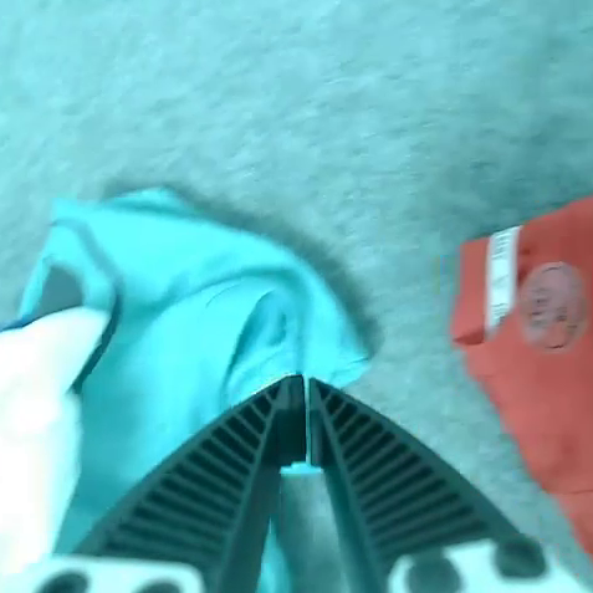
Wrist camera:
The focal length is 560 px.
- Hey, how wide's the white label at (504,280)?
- 1.3 cm.
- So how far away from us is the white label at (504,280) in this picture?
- 23.9 cm.
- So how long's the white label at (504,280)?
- 4.3 cm.
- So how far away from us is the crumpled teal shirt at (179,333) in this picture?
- 23.9 cm.
